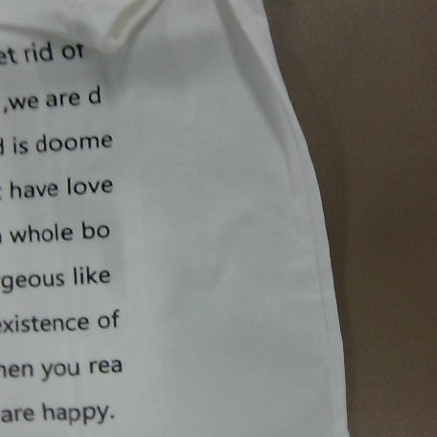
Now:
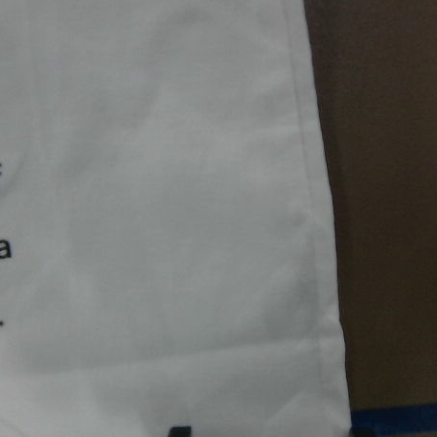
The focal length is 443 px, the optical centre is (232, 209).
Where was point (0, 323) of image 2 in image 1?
[112, 416]
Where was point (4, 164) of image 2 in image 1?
[121, 310]
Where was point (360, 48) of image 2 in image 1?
[364, 242]
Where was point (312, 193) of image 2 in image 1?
[328, 340]
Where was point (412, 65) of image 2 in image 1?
[400, 255]
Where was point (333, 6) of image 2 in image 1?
[346, 213]
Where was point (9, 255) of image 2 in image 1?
[120, 370]
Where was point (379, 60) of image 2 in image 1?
[377, 251]
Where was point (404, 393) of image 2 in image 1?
out of view
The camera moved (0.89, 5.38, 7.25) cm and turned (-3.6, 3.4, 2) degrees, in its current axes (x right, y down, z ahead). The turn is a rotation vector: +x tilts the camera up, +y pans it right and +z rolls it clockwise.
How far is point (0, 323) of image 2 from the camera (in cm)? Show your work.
Match in image 1: (112, 416)
Lens distortion: small
Without the rotation = (112, 416) rotated by (3.6, -3.4, -2) degrees = (94, 391)
Shift in x = 94 - 0 = 94 px
Pixels from centre = 94 - 232 = -138 px
Depth = (focal length * move right - pixels from centre * move ahead) / shift = (443 * 0.89 - (-138) * 7.25) / 94 = (394.27 - (-1000.5)) / 94 = 1394.77 / 94 = 14.8 cm
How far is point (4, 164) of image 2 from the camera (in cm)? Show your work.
Match in image 1: (121, 310)
Lens distortion: small
Without the rotation = (121, 310) rotated by (3.6, -3.4, -2) degrees = (97, 287)
Shift in y = 287 - 164 = 123 px
Pixels from centre = 287 - 209 = 78 px
Depth = (focal length * move down - pixels from centre * move ahead) / shift = (443 * 5.38 - 78 * 7.25) / 123 = (2383.34 - 565.5) / 123 = 1817.84 / 123 = 14.8 cm
